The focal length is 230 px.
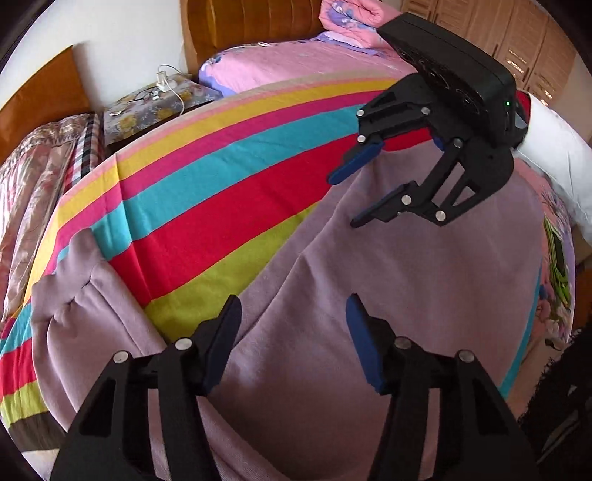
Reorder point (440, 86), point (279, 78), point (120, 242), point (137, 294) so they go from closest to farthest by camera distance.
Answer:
point (440, 86)
point (137, 294)
point (120, 242)
point (279, 78)

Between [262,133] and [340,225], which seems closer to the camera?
[340,225]

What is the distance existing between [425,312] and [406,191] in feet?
0.33

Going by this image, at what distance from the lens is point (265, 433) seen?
0.353ft

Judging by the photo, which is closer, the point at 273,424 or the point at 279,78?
the point at 273,424

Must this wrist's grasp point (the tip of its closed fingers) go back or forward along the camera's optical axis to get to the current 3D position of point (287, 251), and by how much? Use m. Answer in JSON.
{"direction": "forward", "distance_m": 0.045}

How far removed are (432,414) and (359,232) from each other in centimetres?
17.0

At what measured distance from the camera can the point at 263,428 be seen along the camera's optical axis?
4.30 inches

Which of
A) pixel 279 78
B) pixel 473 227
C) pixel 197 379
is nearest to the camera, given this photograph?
pixel 197 379

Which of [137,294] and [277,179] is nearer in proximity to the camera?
[137,294]

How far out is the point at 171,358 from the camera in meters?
0.06

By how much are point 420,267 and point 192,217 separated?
0.693 feet

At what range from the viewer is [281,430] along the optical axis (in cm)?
11.0

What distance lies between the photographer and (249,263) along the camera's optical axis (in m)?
0.18

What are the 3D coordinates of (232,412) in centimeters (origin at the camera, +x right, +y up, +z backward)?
(-4.1, -10.9, -11.3)

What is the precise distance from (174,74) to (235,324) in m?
1.44

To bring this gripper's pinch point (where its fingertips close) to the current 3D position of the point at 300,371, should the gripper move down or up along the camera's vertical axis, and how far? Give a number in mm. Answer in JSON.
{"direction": "down", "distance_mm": 49}

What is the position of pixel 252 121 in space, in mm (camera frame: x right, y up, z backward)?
(-59, 165, -274)

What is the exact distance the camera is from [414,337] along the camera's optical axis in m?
0.15

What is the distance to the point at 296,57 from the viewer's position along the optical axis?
0.78 m

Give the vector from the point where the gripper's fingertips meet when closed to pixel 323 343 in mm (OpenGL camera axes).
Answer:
(19, -34, -14)

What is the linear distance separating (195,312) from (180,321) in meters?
0.01

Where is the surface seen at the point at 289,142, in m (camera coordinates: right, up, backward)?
(-0.007, 0.120, -0.255)

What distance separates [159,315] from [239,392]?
0.08m

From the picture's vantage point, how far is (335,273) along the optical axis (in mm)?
166

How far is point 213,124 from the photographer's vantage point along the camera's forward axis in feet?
0.88

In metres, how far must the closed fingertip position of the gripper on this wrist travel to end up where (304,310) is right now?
0.03
